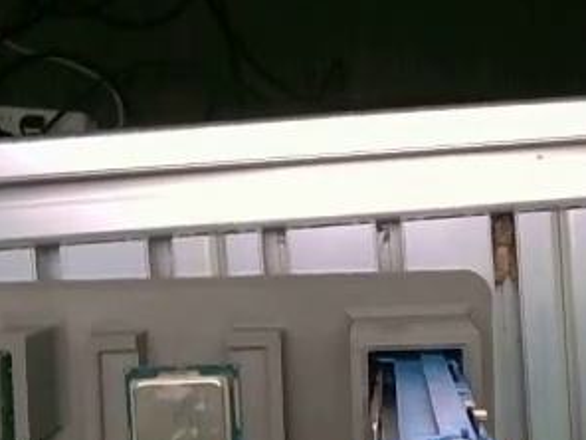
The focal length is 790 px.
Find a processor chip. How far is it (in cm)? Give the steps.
Location: (183, 409)
Opposite edges: (131, 424), (238, 418)
Size in pixels = √((238 - 131)² + (424 - 418)²) = 107 px
Physical size ≈ 3.5 cm
Distance = focal length × physical size / size in pixels = 790 × 3.5 / 107 = 25.8 cm
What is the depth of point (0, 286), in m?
0.267
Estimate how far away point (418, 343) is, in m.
0.230
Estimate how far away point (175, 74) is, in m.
1.101
